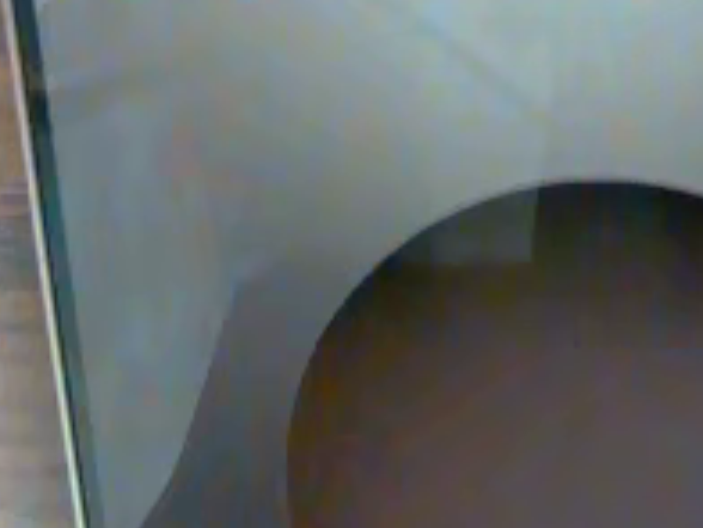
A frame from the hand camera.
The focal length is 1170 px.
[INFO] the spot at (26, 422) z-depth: 10.8 centimeters
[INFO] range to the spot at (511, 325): 8.2 centimeters
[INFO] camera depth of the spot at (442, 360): 8.4 centimeters
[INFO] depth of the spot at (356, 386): 8.6 centimeters
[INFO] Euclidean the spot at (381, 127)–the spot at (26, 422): 4.6 centimeters
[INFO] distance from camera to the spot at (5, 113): 10.2 centimeters
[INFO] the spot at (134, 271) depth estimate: 8.8 centimeters
